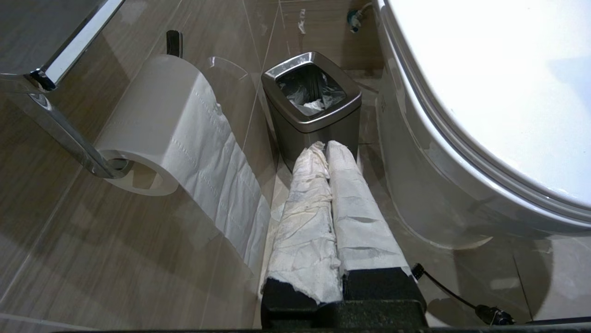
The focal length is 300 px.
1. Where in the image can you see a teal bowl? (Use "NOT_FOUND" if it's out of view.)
NOT_FOUND
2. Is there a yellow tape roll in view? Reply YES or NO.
NO
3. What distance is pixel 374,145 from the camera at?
Pixel 374,145 sits about 96.3 cm away.
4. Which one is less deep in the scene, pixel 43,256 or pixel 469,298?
Should be pixel 43,256.
